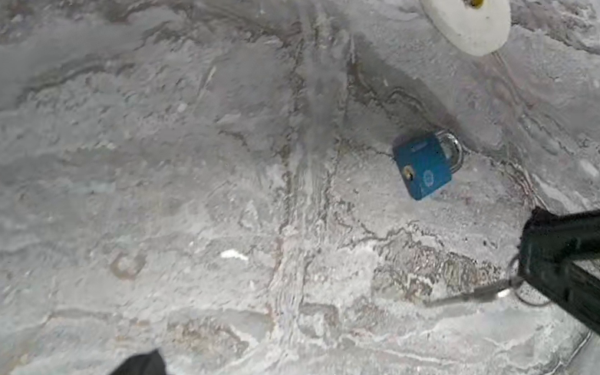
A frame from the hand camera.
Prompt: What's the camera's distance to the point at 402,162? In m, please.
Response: Estimated at 0.353 m.

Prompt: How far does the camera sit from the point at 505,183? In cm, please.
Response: Its depth is about 41.4 cm.

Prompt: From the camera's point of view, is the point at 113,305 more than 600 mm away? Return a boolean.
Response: False

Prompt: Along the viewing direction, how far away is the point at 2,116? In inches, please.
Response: Looks like 9.9 in.

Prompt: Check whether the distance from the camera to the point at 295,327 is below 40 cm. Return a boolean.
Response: True

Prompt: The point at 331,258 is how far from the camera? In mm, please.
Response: Roughly 320 mm from the viewpoint.

